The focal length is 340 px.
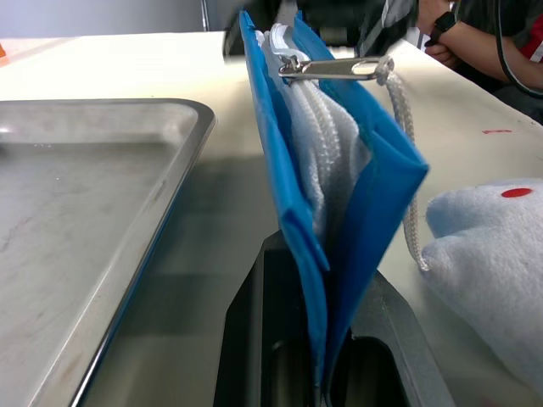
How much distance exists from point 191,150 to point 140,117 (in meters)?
0.081

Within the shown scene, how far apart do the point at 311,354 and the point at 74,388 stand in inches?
2.72

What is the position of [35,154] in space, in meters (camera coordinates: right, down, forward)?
(-0.183, -0.036, 0.253)

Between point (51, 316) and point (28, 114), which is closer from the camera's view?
point (51, 316)

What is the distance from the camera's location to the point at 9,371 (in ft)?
0.372

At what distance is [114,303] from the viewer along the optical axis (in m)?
0.110

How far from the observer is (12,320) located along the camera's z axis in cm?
13.1

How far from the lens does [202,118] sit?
223mm

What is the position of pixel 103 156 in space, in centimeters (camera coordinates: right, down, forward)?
(-12.3, -3.3, 24.2)

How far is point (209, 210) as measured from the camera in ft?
0.577

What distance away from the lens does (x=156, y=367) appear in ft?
0.357

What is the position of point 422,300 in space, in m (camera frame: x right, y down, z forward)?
(0.055, 0.036, 0.121)

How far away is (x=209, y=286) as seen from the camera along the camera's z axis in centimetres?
13.5

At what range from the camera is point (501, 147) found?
0.224m

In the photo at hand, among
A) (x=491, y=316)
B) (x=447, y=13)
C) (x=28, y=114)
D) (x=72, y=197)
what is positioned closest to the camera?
(x=491, y=316)

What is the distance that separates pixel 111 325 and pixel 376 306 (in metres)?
0.083

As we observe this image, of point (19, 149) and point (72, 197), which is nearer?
point (72, 197)

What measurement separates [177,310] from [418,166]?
0.344ft

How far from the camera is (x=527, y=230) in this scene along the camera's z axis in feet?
0.290

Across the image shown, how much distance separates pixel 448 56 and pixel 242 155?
856mm

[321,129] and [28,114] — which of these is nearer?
[321,129]

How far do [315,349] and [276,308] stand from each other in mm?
10

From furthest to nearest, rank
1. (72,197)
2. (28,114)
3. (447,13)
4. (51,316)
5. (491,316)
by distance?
(447,13) > (28,114) > (72,197) > (51,316) > (491,316)
